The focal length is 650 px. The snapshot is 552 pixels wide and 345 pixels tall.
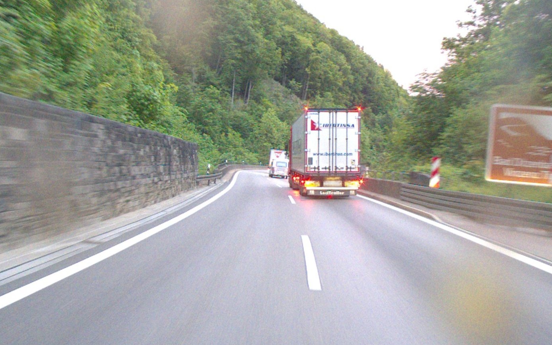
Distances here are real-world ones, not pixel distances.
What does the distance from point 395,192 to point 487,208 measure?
1091 centimetres

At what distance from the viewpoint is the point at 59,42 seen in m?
24.6

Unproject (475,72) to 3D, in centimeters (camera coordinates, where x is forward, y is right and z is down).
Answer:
(5199, 1635, -785)

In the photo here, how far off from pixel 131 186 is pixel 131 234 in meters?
5.31

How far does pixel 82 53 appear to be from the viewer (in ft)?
79.0

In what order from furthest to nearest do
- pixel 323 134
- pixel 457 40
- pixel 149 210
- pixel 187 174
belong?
pixel 457 40, pixel 187 174, pixel 323 134, pixel 149 210

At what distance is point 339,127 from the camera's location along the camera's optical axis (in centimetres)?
2821

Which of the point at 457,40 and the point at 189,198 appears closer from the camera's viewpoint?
the point at 189,198

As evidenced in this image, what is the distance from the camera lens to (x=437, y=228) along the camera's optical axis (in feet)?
53.3

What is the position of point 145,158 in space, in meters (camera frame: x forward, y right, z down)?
(22.09, -4.41, -0.44)

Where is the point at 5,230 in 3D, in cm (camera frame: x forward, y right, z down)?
(1099, -447, 92)

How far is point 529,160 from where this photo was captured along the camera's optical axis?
20323 mm

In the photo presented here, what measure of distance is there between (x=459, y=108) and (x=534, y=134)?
22260 millimetres

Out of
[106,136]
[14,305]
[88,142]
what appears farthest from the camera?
[106,136]

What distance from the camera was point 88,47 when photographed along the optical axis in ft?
83.7

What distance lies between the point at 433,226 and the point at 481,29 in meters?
54.2

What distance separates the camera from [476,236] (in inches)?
565

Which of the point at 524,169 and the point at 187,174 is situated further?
the point at 187,174

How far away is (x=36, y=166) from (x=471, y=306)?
866 cm

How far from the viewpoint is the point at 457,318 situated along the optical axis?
21.4ft

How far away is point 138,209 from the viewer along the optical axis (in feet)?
67.9

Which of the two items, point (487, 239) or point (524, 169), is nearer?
point (487, 239)

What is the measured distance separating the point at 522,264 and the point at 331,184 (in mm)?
18365
